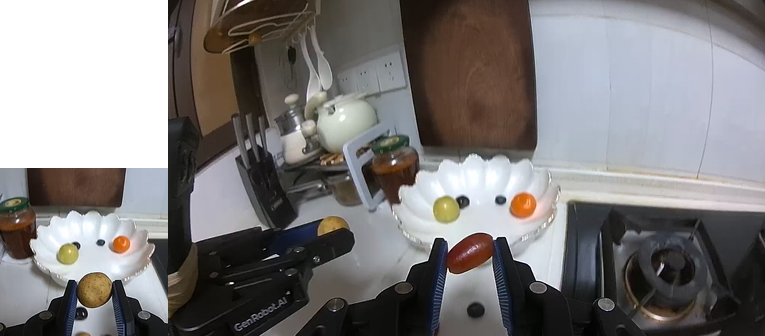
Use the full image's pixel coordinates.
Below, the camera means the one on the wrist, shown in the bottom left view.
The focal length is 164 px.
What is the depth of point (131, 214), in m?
0.513
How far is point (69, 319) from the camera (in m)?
0.080
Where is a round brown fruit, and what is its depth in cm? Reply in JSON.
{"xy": [95, 290], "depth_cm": 10.7}
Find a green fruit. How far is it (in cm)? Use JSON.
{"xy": [68, 254], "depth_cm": 36.4}
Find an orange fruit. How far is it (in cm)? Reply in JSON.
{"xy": [121, 244], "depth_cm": 40.5}
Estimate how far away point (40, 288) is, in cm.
32.6
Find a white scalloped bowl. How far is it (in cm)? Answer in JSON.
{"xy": [122, 224], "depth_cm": 46.1}
